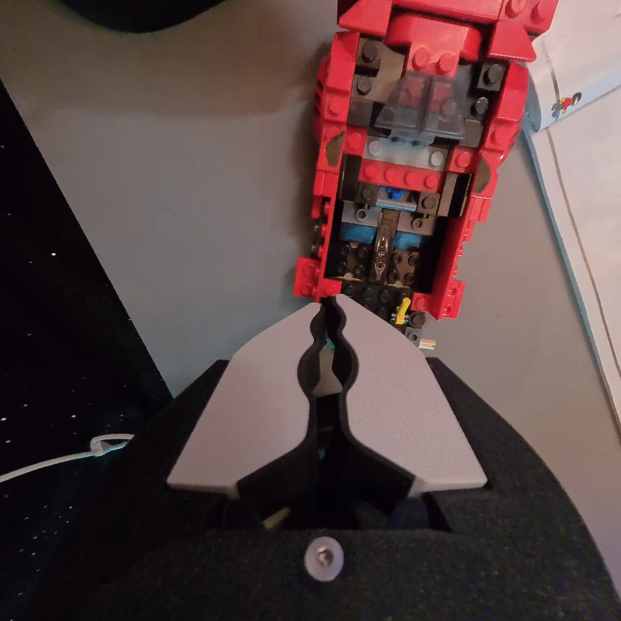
Q1. Work out how far the point at (352,74) is from the camera's viewpoint. Reply in plain English.
A1. It's 11cm away.

Q2. At what distance from the camera does the point at (506,503) appear? Reply in plain English.
A2. About 6cm.

Q3. How far apart are the point at (397,3) and the point at (90,94) in real space, point to point? Reply in plain English.
A3. Straight line: 12cm.

Q4. Which has more distance from the camera: the point at (19,579) or the point at (397,3)? Reply in plain English.
A4. The point at (19,579) sits farther back.

